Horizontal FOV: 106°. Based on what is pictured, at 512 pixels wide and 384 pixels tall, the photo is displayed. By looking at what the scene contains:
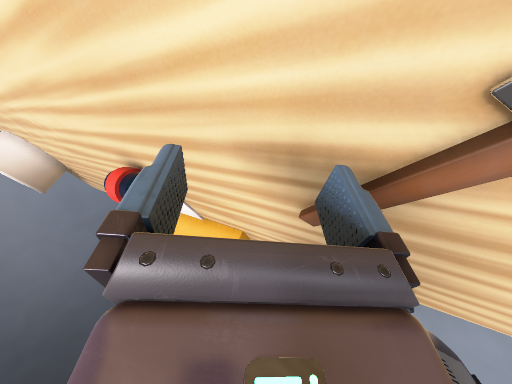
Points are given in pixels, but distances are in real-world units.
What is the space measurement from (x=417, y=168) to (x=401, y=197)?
0.110 ft

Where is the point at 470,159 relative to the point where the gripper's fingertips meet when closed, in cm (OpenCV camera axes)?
(12.9, -1.0, -1.4)

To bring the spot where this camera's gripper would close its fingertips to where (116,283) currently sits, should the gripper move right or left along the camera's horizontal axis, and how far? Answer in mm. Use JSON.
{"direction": "left", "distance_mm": 39}

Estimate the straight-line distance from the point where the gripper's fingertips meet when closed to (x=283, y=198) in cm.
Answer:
16.5

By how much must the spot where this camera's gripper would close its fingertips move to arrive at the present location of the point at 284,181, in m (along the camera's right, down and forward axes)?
(0.036, -0.004, 0.119)

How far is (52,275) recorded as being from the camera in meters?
1.92

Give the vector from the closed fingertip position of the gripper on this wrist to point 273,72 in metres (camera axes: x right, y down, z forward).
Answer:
(0.011, -0.076, 0.007)

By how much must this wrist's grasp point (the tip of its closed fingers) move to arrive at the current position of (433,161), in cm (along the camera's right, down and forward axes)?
(12.3, -1.1, 0.3)

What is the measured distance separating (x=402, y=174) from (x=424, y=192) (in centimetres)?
2.2

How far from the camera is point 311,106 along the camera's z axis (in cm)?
14.8

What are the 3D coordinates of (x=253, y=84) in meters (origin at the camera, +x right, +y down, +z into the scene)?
(-0.002, -0.085, 0.153)

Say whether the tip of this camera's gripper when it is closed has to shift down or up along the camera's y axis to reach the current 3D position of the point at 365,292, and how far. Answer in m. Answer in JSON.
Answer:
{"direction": "down", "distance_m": 0.042}

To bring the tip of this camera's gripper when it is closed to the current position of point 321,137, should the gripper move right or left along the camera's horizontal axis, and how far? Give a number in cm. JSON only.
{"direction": "right", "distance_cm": 5.6}

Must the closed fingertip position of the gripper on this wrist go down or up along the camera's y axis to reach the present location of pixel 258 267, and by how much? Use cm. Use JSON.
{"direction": "down", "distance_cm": 3.4}

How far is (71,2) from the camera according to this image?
161 mm

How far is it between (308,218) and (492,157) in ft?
0.61

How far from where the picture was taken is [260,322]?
51 mm

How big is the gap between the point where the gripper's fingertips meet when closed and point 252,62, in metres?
0.08

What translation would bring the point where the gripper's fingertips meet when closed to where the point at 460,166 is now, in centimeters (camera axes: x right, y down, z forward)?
(13.0, -0.7, -0.8)

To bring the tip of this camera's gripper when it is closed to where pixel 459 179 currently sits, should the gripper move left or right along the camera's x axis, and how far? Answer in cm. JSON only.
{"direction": "right", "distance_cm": 13.7}
